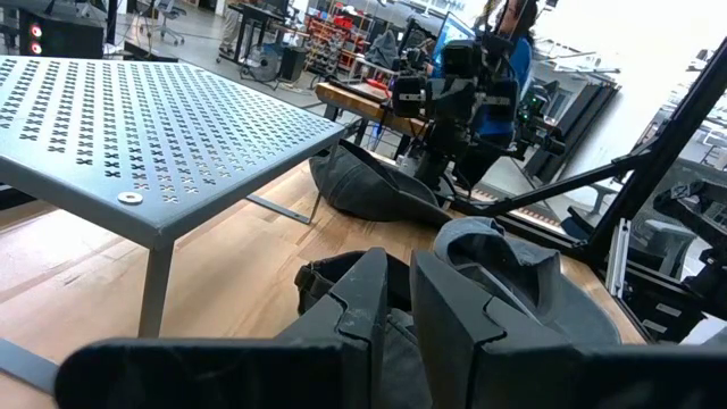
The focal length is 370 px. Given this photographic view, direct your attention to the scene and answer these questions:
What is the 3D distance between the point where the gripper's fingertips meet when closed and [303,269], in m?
0.20

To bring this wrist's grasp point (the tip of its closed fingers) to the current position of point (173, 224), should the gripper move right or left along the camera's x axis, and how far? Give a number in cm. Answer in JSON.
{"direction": "left", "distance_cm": 10.4}

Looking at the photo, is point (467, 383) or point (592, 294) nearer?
point (467, 383)

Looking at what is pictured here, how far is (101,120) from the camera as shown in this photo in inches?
9.67

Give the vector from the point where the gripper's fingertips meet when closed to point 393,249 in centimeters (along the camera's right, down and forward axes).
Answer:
(3.1, 4.2, 42.9)

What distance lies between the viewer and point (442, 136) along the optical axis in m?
0.70

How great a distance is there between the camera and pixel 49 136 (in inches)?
8.13

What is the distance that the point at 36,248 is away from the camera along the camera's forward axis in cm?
31.2

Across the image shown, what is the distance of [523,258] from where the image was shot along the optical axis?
1.736 ft

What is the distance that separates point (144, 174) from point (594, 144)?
5.75m

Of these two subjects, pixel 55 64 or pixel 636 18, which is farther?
pixel 636 18

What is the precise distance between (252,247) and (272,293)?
0.264ft

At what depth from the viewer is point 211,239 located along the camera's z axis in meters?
0.41

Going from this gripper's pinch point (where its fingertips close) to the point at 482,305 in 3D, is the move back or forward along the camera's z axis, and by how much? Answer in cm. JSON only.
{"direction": "back", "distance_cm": 3.9}

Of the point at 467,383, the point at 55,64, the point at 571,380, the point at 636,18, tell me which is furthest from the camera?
the point at 636,18

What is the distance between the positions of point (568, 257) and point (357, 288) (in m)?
0.86

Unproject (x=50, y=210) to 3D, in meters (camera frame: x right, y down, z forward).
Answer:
(-0.310, 0.003, 0.358)

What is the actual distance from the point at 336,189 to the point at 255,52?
16.612ft

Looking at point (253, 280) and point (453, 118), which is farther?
point (453, 118)

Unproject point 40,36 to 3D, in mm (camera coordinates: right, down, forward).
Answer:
(-2461, -1293, 2760)

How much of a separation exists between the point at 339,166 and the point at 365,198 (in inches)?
2.62

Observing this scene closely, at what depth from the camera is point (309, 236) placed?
487 mm

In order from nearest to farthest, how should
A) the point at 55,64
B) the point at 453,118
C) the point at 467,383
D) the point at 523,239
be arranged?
the point at 467,383, the point at 55,64, the point at 453,118, the point at 523,239

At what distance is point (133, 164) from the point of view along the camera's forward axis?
212mm

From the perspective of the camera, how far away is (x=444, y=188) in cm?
78.7

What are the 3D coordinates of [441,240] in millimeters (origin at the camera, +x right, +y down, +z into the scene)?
(93, 40, 454)

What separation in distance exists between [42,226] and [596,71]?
5568 millimetres
